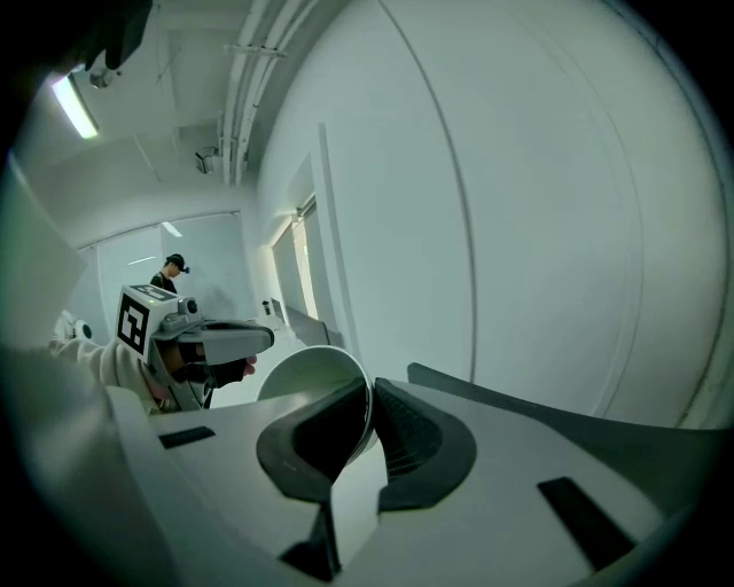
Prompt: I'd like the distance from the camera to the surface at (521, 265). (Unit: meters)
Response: around 0.238 meters

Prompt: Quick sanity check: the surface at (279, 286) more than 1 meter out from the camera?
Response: yes

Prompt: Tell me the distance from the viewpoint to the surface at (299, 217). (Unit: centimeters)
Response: around 129.2 centimeters

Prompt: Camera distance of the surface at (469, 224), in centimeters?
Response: around 28.7 centimeters

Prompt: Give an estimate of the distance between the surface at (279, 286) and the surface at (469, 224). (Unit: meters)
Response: around 2.533 meters

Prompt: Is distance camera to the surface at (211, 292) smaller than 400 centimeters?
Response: yes

